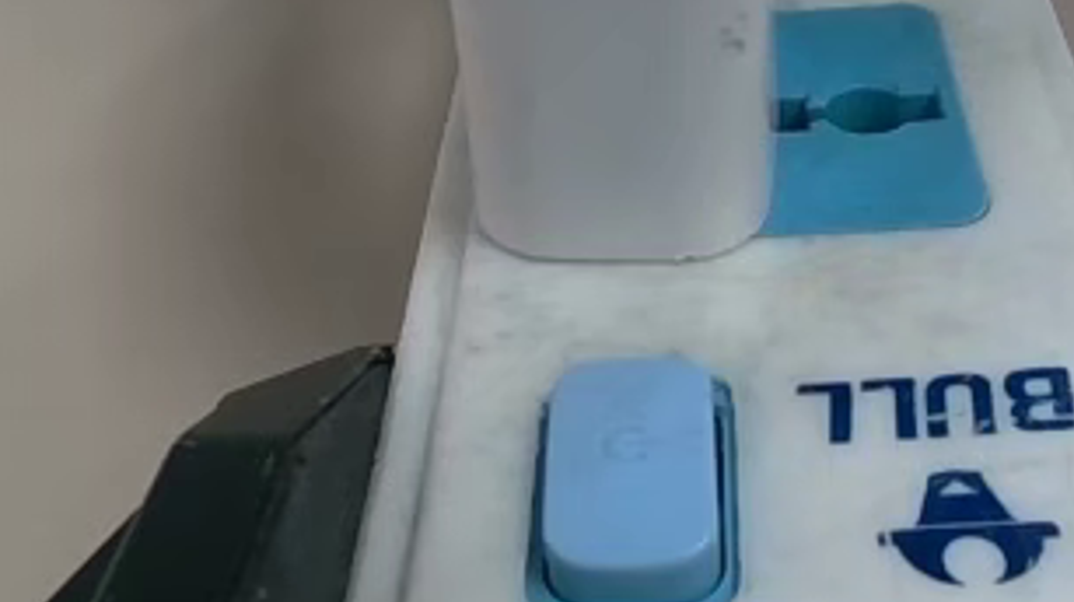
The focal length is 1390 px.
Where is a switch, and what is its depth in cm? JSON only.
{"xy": [631, 477], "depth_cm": 8.4}
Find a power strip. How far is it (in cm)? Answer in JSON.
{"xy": [998, 449], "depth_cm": 8.8}
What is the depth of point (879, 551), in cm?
8.4
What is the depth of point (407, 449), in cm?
9.2
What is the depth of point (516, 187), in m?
0.100
